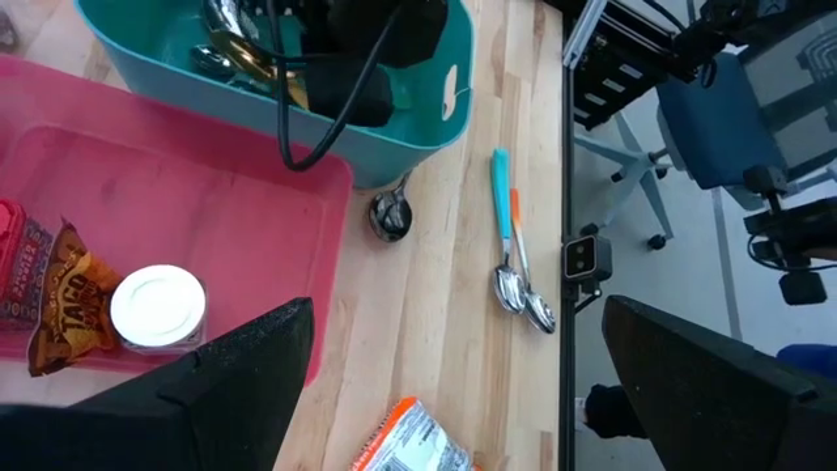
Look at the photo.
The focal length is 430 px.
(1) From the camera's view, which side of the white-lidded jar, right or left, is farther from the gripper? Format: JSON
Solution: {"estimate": "left"}
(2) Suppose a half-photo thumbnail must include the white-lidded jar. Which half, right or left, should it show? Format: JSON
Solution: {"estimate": "left"}
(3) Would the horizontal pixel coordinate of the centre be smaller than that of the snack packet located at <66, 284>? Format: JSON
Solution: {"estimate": "no"}
